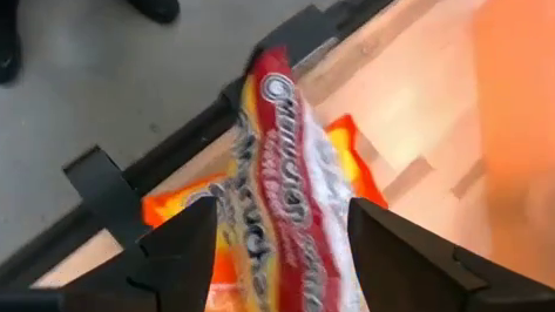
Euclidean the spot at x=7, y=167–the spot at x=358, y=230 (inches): 41.5
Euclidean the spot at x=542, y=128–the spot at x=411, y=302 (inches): 8.7
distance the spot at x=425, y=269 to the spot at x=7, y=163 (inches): 42.5
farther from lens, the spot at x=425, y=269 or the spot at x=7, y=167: spot at x=7, y=167
